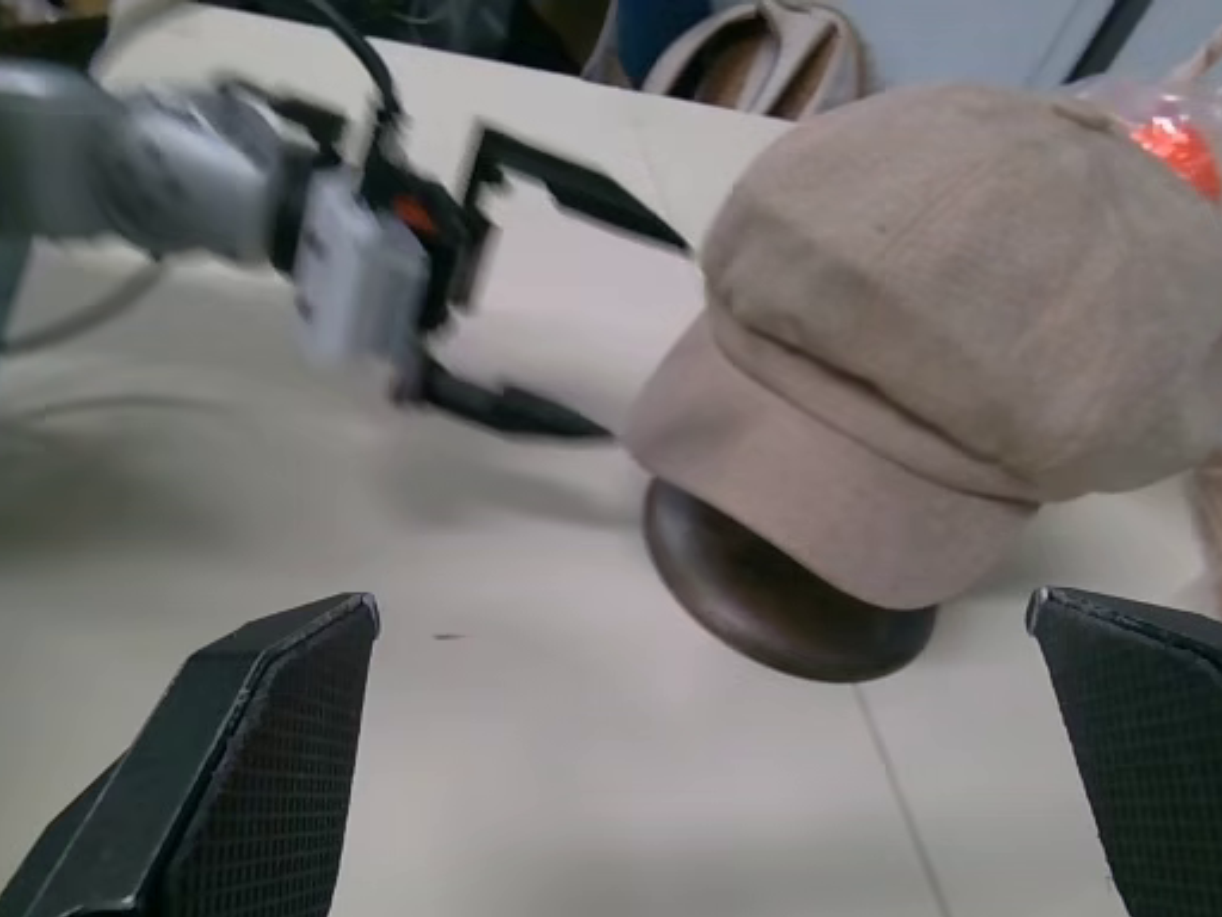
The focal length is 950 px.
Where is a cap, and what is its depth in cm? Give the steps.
Pixel: (963, 311)
Edge pixels: (818, 572), (1098, 111)
Span in pixels = sqrt((1098 - 818)^2 + (572 - 111)^2) = 539 px
Physical span: about 18.2 cm
Distance from the camera = focal length * physical span / span in pixels = 950 * 18.2 / 539 = 32.1 cm
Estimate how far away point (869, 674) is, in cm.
44.8
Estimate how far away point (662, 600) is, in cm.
44.9
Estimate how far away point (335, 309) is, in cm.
32.9
